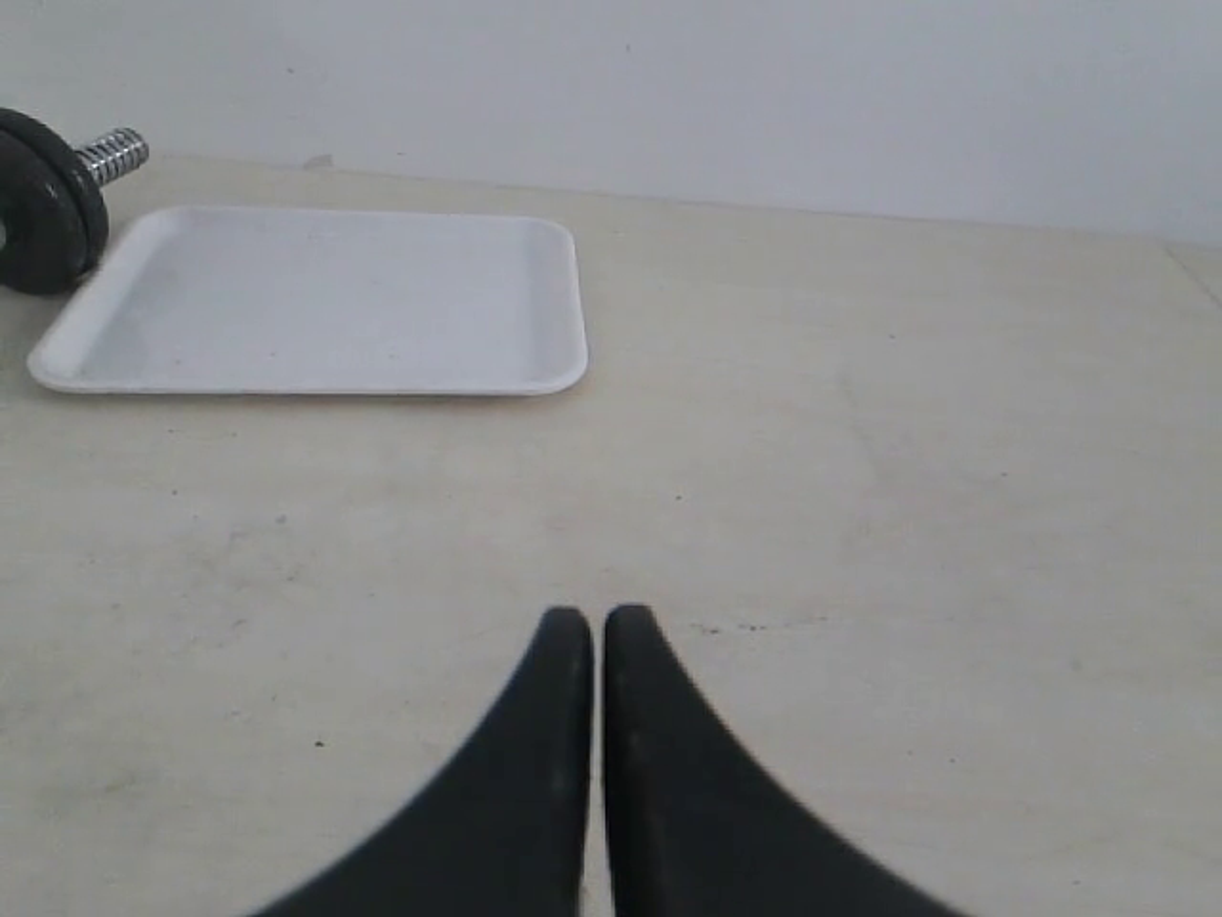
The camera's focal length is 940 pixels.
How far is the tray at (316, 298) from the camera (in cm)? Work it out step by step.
Real span ≈ 26.5 cm
Edges: (69, 300), (581, 300)
Span in the image = 581 - 69 = 512 px
Depth = focal length · real span / span in the image = 940 · 26.5 / 512 = 48.7 cm
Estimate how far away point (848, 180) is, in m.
0.664
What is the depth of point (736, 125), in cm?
64.3
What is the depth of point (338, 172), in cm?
67.7
